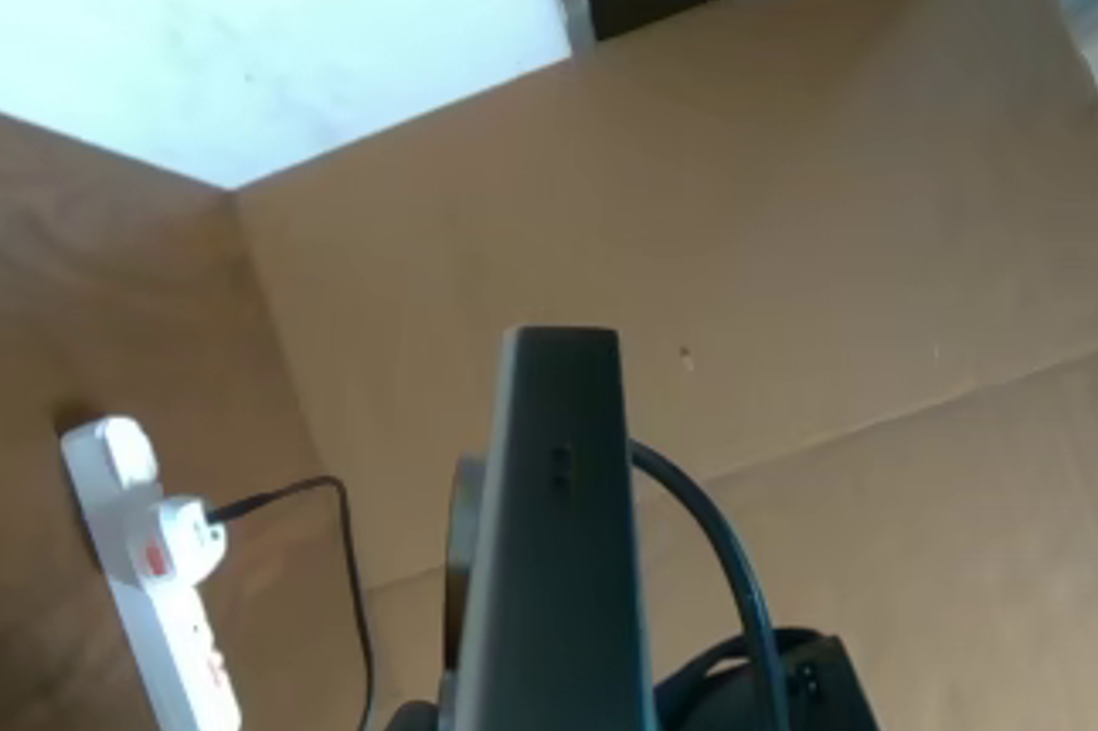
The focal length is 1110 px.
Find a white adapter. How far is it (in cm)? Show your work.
Pixel: (158, 542)
Edges: (117, 604), (216, 567)
Size in pixels = sqrt((216 - 117)**2 + (604 - 567)**2) = 106 px
Physical size ~ 5.9 cm
Distance = focal length * physical size / size in pixels = 1110 * 5.9 / 106 = 61.8 cm
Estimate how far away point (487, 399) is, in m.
1.038
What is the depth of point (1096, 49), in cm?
281.6
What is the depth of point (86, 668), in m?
0.588
